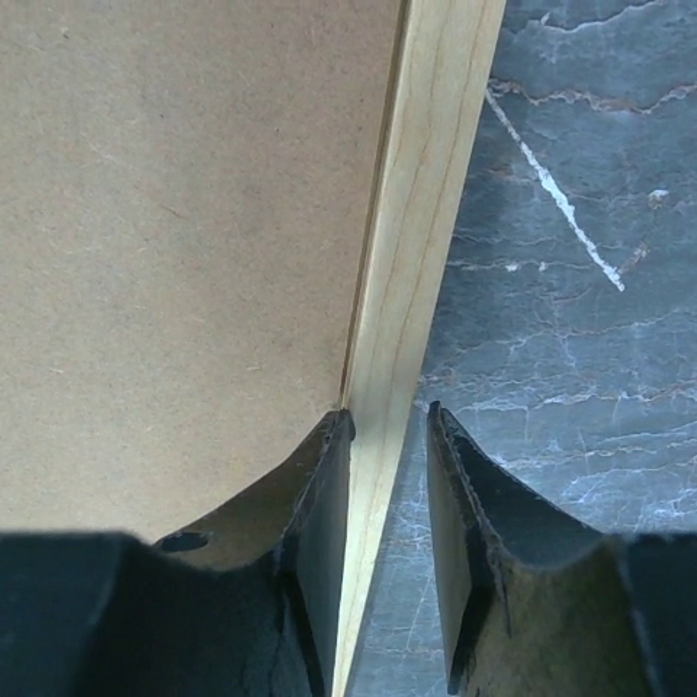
Estimate how far from the lens the brown board at (79, 167) is. I need it in cm. Leave out the unit.
12.2
Lateral offset direction of the brown board at (79, 167) relative to the TCP: left or right?
left
